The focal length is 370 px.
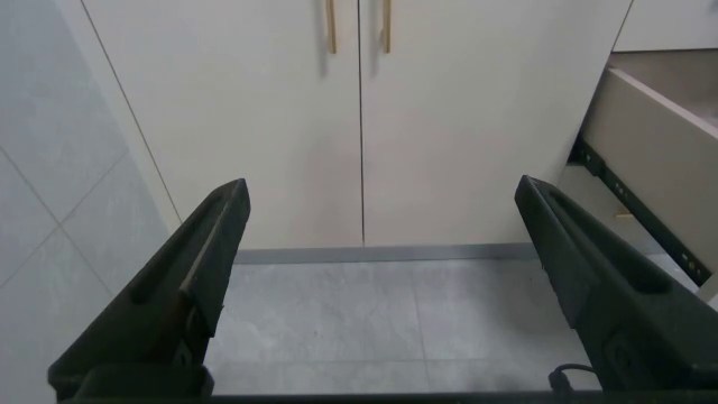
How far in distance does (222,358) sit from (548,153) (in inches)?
32.52

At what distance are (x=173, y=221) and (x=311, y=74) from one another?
1.584ft

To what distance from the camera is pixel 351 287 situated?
3.152ft

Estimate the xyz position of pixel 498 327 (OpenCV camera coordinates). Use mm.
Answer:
(335, 285, 857)

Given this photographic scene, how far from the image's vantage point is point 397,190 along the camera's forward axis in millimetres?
781

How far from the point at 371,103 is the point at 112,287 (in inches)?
22.71

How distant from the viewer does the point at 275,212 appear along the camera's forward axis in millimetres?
819

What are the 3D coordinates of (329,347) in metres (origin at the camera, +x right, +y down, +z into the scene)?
(-0.063, 0.324, 0.840)

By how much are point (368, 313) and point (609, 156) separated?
1.983 feet

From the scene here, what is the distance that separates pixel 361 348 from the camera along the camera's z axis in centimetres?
83.5

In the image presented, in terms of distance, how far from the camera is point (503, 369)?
788 mm

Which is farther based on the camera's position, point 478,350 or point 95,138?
point 478,350

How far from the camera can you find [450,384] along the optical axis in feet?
2.52

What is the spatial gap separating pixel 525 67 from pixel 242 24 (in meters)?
0.46

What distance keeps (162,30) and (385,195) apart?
1.632ft

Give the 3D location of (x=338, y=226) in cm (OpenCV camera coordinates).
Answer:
(-4.3, 4.6, 85.2)

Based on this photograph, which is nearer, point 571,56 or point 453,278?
point 571,56

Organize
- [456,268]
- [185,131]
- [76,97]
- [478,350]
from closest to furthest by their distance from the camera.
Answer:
[76,97] < [185,131] < [478,350] < [456,268]

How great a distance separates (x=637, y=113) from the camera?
0.56 m

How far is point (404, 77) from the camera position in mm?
618

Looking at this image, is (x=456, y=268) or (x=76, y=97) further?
(x=456, y=268)

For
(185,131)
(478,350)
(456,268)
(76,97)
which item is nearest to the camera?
(76,97)

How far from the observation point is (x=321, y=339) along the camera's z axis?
855mm
